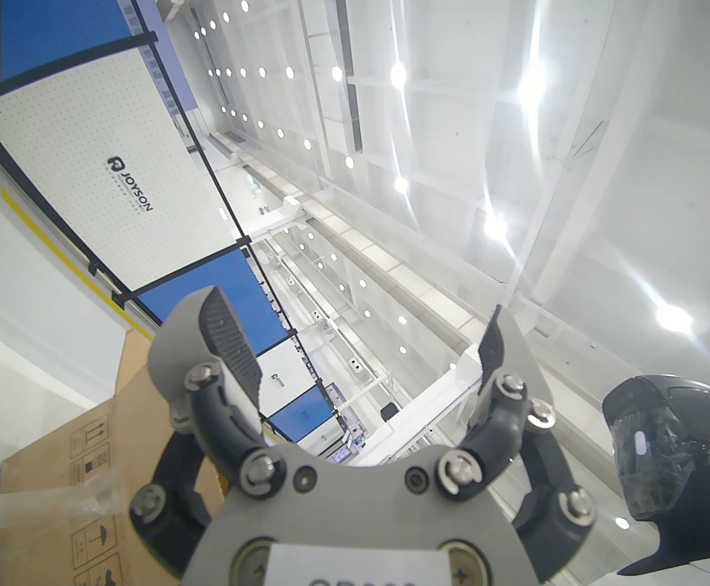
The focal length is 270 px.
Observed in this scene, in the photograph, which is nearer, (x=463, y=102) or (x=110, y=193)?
(x=110, y=193)

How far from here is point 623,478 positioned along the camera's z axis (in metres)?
0.374

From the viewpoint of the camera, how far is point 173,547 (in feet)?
0.204

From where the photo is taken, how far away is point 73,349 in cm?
136.1

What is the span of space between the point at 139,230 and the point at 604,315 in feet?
20.012

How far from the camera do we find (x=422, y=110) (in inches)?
188.51

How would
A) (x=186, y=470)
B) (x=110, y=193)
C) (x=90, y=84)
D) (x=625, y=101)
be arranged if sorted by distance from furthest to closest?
1. (x=625, y=101)
2. (x=110, y=193)
3. (x=90, y=84)
4. (x=186, y=470)

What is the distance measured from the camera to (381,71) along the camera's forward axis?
4927 millimetres

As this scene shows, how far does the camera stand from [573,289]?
431.8 cm

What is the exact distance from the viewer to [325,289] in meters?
9.706

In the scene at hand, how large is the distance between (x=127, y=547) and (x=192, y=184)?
2356 millimetres

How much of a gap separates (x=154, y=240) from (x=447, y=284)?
600.7 cm

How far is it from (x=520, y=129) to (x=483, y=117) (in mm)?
613

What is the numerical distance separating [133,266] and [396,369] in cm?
762.4

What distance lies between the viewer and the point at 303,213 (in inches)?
364.65

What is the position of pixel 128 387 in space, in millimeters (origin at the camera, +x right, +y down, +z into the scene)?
(-279, 113, 301)

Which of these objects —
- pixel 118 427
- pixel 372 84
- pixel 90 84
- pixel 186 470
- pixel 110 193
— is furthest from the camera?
pixel 372 84

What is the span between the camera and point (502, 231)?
490.9cm

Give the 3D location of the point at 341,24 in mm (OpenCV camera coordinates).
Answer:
(-415, -5228, 4857)

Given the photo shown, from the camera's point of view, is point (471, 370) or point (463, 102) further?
point (471, 370)

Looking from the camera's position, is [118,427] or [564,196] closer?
[118,427]

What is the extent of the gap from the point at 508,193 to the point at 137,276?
5175 mm

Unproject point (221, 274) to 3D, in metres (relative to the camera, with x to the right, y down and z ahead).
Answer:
(-1.370, -0.183, 2.535)
